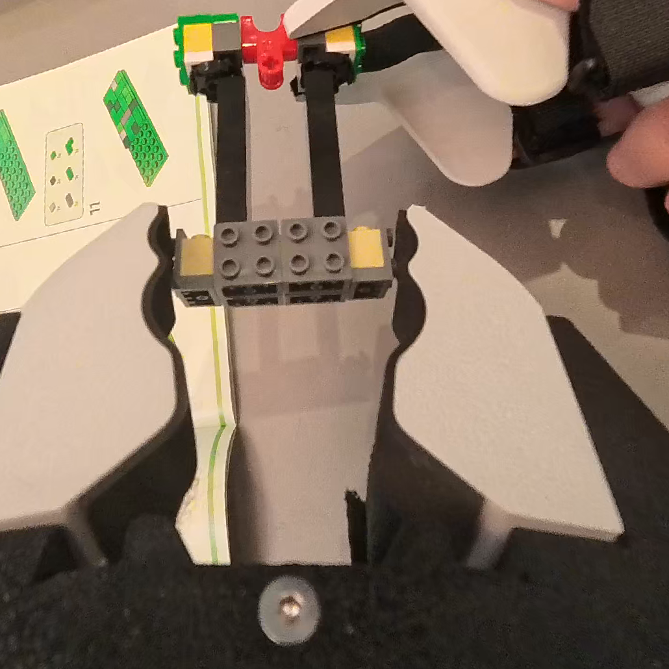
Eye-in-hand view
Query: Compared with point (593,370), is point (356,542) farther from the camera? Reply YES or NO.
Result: YES.
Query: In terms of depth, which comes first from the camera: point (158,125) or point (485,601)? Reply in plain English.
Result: It looks like point (485,601) is nearer.
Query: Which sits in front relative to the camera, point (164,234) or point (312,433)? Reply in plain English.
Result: The closer one is point (164,234).
